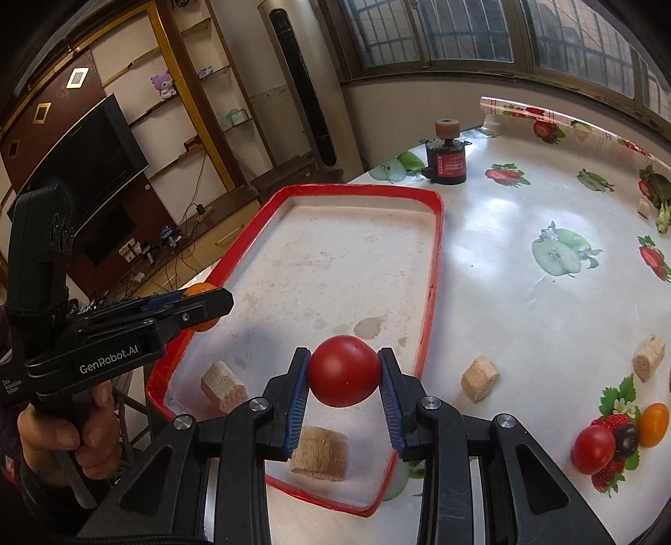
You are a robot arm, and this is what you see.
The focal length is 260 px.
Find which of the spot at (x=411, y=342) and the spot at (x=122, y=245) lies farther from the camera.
spot at (x=122, y=245)
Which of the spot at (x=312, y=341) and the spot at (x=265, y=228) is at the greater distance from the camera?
spot at (x=265, y=228)
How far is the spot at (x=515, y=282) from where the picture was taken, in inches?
7.6
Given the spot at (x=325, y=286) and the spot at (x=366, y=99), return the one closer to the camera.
spot at (x=325, y=286)
